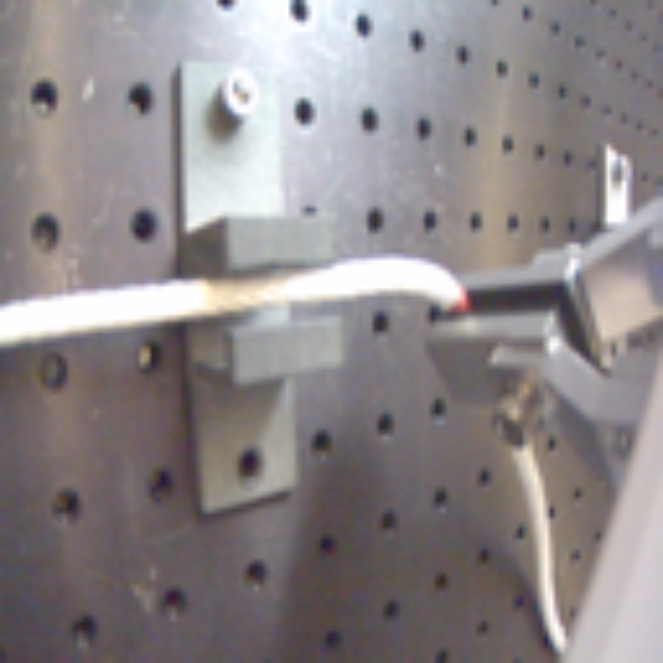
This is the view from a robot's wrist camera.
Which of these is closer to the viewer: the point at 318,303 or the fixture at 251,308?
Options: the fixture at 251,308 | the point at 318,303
the fixture at 251,308
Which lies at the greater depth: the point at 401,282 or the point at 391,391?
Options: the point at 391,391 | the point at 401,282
the point at 391,391
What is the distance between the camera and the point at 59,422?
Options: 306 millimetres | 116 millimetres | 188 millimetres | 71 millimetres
116 millimetres
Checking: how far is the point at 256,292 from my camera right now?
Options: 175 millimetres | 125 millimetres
125 millimetres
